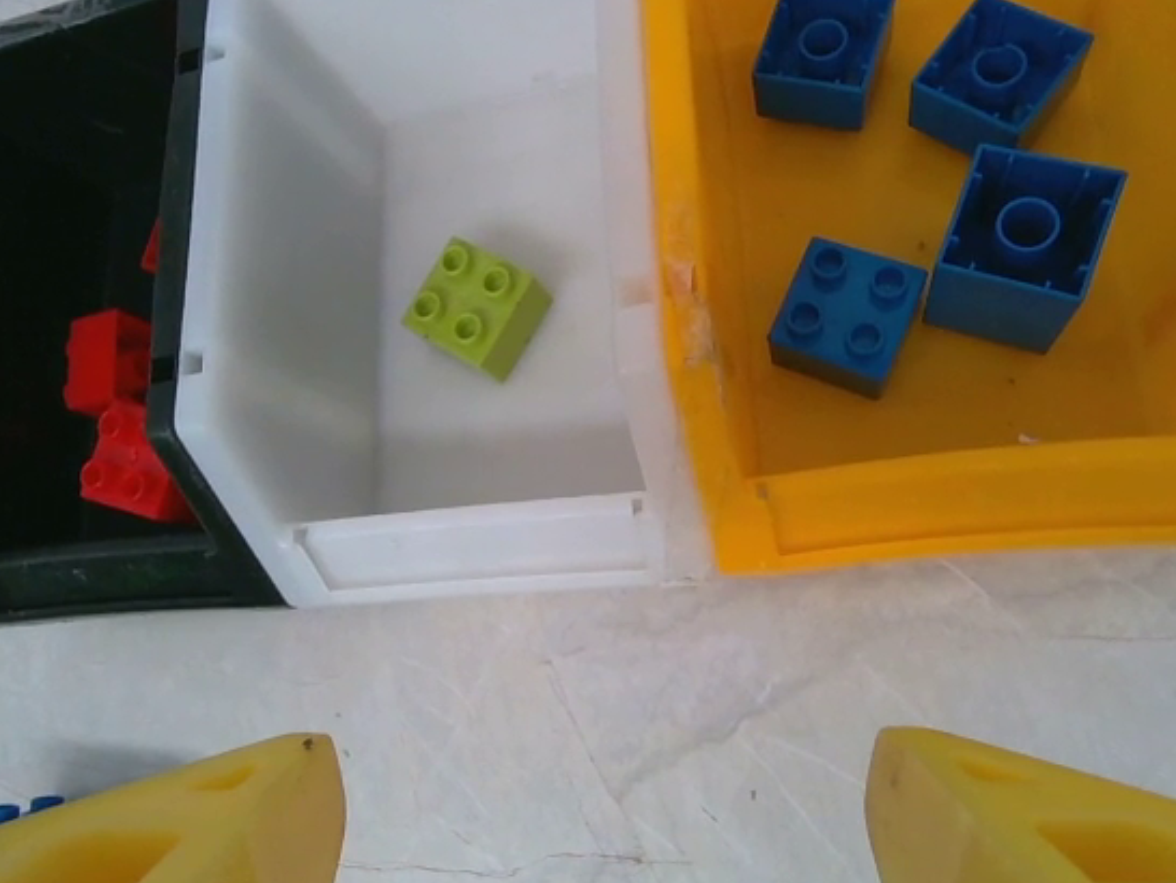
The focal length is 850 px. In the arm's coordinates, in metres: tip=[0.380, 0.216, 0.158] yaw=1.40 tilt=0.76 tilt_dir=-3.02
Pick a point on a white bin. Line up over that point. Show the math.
White bin: at (410, 93)
Where the gripper would land: (746, 722)
Offset right in the picture ≈ -0.097 m
Offset up in the picture ≈ 0.203 m
Picture right, in the arm's axes = (cos(yaw), sin(yaw)) = (cos(1.40), sin(1.40)) = (0.170, 0.985)
Picture up, in the arm's axes = (-sin(yaw), cos(yaw)) = (-0.985, 0.170)
Move = offset right × picture right + offset up × picture up = -0.097 × (0.170, 0.985) + 0.203 × (-0.985, 0.170) = (-0.216, -0.061) m
Target = tip + move = (0.380, 0.216) + (-0.216, -0.061) = (0.164, 0.155) m
Distance to move = √((-0.216)² + (-0.061)²) = 0.224 m
Lined up to begin with (within 0.02 m)? 0.224 ≥ 0.02, so no
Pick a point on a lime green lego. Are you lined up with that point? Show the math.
Lime green lego: at (481, 309)
Where the gripper would land: (746, 722)
Offset right in the picture ≈ -0.068 m
Offset up in the picture ≈ 0.119 m
Picture right, in the arm's axes = (cos(yaw), sin(yaw)) = (cos(1.40), sin(1.40)) = (0.170, 0.985)
Picture up, in the arm's axes = (-sin(yaw), cos(yaw)) = (-0.985, 0.170)
Move = offset right × picture right + offset up × picture up = -0.068 × (0.170, 0.985) + 0.119 × (-0.985, 0.170) = (-0.129, -0.047) m
Target = tip + move = (0.380, 0.216) + (-0.129, -0.047) = (0.251, 0.169) m
Distance to move = √((-0.129)² + (-0.047)²) = 0.137 m
Lined up (within 0.02 m)? 0.137 ≥ 0.02, so no
